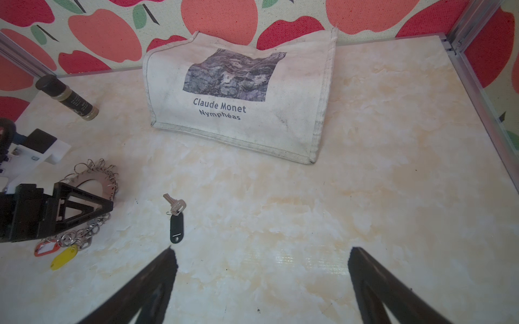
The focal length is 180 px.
If the camera were level and pointing due north, would the yellow plastic tag at (69, 253) be toward the west or east?
Answer: west
Facing the lens head-on, would the yellow plastic tag at (69, 253) be off to your right or left?
Answer: right
